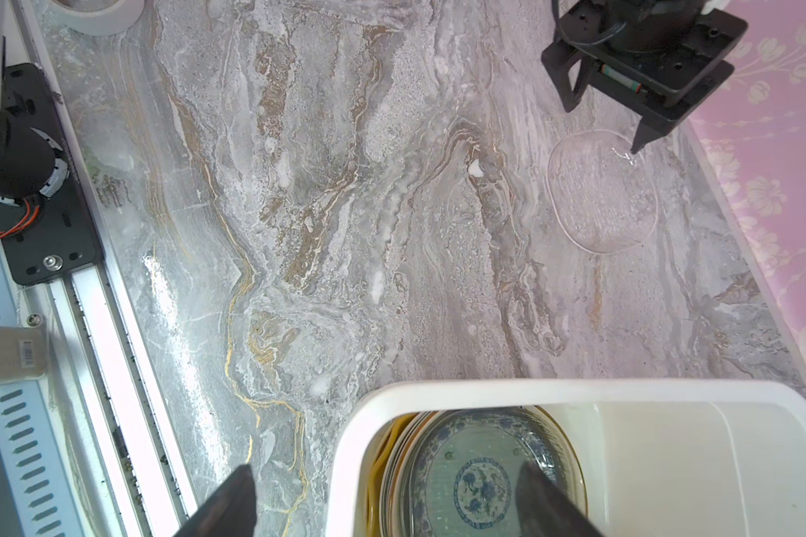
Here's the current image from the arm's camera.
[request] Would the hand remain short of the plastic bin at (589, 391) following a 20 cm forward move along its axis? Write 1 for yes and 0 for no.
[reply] 0
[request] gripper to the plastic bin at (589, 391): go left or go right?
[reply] right
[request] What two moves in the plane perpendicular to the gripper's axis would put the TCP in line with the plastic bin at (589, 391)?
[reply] right 12.3 cm, down 6.2 cm
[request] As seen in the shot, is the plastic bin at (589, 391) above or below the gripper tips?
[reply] above
